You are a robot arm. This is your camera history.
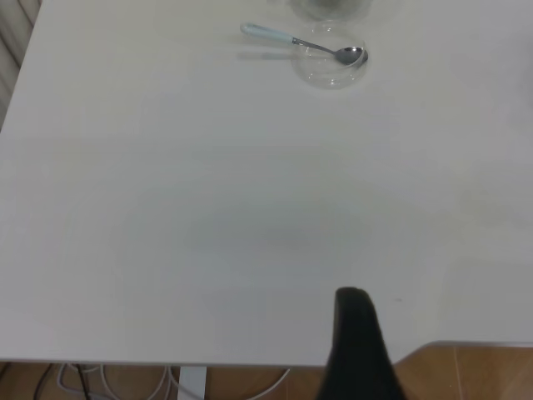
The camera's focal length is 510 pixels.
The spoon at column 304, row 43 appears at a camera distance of 23.5 inches.
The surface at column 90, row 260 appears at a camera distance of 19.0 inches.
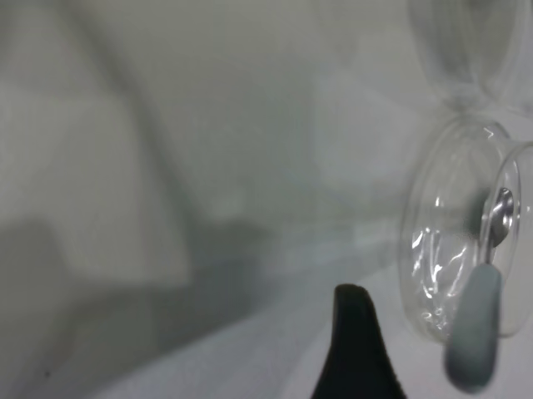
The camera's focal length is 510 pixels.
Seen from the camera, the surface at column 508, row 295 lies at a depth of 10.0 inches.
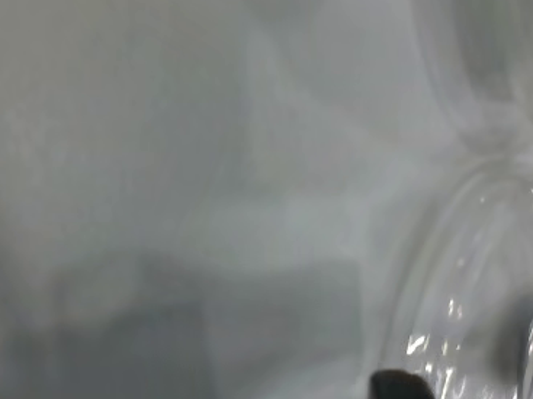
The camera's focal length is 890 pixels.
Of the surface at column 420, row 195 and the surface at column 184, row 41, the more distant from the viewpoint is the surface at column 420, row 195.
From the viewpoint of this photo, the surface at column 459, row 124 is 6.9 inches away.
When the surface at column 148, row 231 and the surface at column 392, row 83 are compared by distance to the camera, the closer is the surface at column 148, row 231.
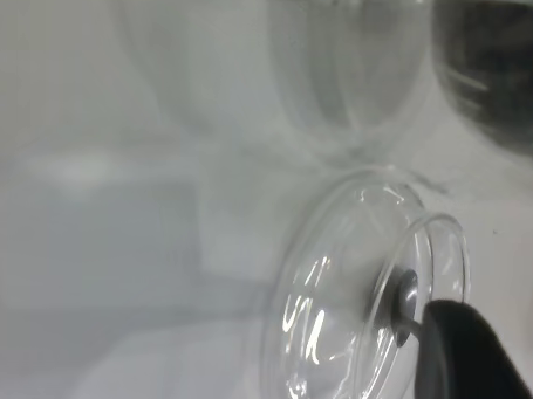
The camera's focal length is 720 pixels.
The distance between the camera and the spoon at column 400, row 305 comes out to 10.0 inches.
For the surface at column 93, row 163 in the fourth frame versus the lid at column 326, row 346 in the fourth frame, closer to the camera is the surface at column 93, row 163 in the fourth frame.
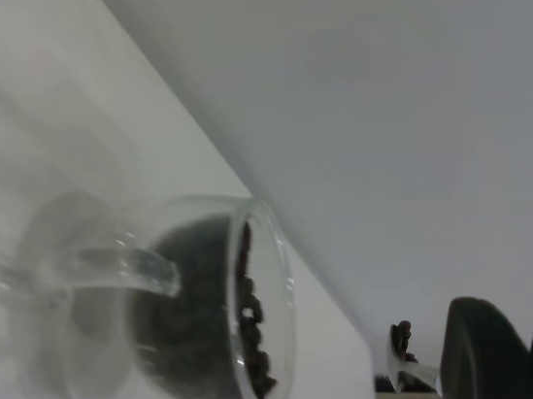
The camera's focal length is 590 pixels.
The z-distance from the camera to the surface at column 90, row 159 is 10.8 inches.
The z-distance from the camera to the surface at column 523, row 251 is 25.7 inches.
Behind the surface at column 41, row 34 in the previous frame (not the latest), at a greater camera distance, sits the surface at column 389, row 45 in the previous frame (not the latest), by 3.9 inches.
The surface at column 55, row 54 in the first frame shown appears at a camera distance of 23.5 inches.
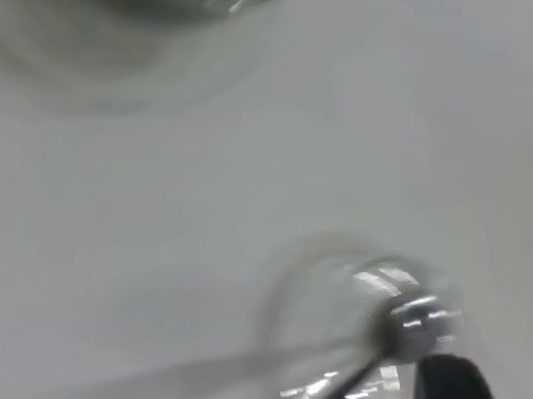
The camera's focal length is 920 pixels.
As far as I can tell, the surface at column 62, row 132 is 11.5 inches from the camera.
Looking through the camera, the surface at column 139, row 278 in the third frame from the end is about 5.9 inches away.
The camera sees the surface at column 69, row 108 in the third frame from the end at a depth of 5.0 inches.
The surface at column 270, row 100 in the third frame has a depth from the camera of 4.9 inches.
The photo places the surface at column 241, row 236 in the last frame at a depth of 12.6 inches.
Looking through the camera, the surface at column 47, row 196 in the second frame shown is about 3.4 inches away.
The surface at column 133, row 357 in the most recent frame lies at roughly 11.3 inches from the camera.
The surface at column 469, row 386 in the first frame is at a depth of 49.9 inches.
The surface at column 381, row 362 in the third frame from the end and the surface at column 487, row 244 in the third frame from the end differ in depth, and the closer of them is the surface at column 381, row 362 in the third frame from the end.
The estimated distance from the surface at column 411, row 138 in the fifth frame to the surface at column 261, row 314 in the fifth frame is 10.0 inches.
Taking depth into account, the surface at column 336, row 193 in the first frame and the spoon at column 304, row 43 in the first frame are 7.8 inches apart.
